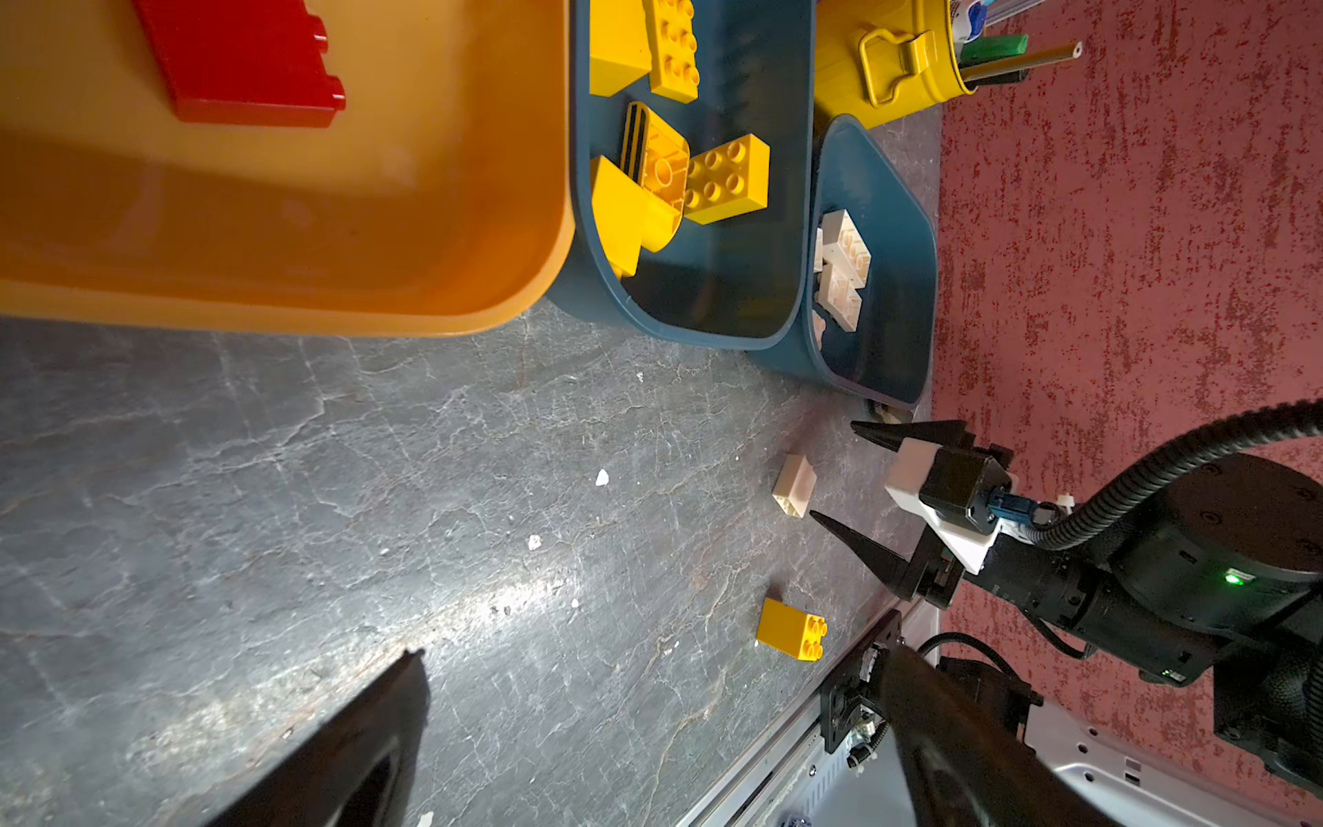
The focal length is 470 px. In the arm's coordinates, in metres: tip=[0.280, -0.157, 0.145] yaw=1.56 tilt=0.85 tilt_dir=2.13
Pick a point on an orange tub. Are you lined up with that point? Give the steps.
Orange tub: pixel (393, 222)
Where the gripper would land if lowered vertically: (420, 531)
Gap right in the picture ≈ -0.009 m
Gap up in the picture ≈ 0.114 m
Picture right, in the arm's axes = (cos(yaw), sin(yaw)) = (cos(1.56), sin(1.56)) = (0.011, 1.000)
Picture up, in the arm's axes = (-sin(yaw), cos(yaw)) = (-1.000, 0.011)
Move = gap right × picture right + gap up × picture up = -0.009 × (0.011, 1.000) + 0.114 × (-1.000, 0.011) = (-0.114, -0.008) m
Goal = tip + move = (0.280, -0.157) + (-0.114, -0.008) = (0.166, -0.165) m
Length of the move = √((-0.114)² + (-0.008)²) = 0.114 m
Lined up (within 0.02 m)? 0.114 ≥ 0.02, so no
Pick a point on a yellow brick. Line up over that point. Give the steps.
Yellow brick: pixel (792, 630)
Where the gripper would land if lowered vertically: (420, 531)
Gap right in the picture ≈ 0.258 m
Gap up in the picture ≈ -0.120 m
Picture right, in the arm's axes = (cos(yaw), sin(yaw)) = (cos(1.56), sin(1.56)) = (0.011, 1.000)
Picture up, in the arm's axes = (-sin(yaw), cos(yaw)) = (-1.000, 0.011)
Move = gap right × picture right + gap up × picture up = 0.258 × (0.011, 1.000) + (-0.120) × (-1.000, 0.011) = (0.123, 0.257) m
Goal = tip + move = (0.280, -0.157) + (0.123, 0.257) = (0.403, 0.100) m
Length of the move = √(0.123² + 0.257²) = 0.285 m
Already lined up (within 0.02 m)? 0.285 ≥ 0.02, so no
